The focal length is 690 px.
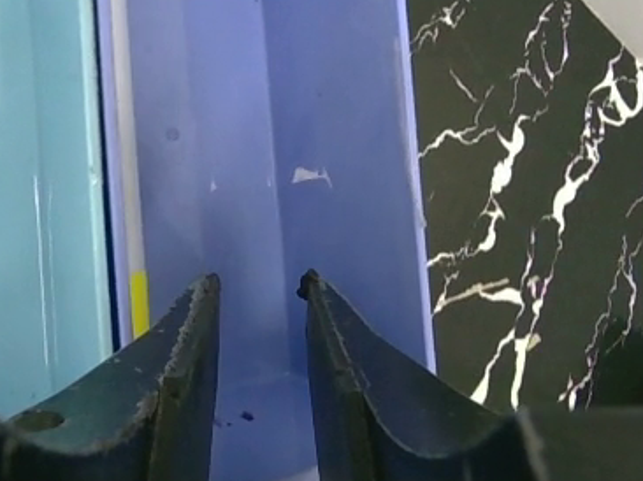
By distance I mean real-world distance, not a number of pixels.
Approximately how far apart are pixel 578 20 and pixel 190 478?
0.872 feet

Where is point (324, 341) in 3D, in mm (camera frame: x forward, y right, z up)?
(114, 0, -16)

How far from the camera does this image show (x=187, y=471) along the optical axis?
9.7 centimetres

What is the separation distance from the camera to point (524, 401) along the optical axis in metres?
0.276

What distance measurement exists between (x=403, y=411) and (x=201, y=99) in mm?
141

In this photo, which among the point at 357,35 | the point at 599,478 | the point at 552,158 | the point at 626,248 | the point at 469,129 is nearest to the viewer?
the point at 599,478

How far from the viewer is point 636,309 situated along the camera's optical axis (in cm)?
30.8

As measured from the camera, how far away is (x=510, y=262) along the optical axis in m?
0.274

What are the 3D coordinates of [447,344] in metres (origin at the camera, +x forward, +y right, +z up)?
(0.258, 0.045, -0.038)

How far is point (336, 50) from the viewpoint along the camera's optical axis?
0.587 ft

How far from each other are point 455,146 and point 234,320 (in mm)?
113

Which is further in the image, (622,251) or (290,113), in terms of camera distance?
(622,251)

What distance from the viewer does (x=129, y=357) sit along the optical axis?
99 mm

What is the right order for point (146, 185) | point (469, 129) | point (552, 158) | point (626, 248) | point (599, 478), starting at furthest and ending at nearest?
point (626, 248) → point (552, 158) → point (469, 129) → point (146, 185) → point (599, 478)

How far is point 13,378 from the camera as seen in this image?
0.176 m

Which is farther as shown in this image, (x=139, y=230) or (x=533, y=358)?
(x=533, y=358)

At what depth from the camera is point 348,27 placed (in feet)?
0.569

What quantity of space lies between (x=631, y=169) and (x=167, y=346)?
263 mm

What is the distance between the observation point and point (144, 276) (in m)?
0.187

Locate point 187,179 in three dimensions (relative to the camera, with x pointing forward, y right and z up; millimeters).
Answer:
(197, -39, 18)

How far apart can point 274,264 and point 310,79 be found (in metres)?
0.056

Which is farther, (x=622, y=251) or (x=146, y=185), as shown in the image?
(x=622, y=251)

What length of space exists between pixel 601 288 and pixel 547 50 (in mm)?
102
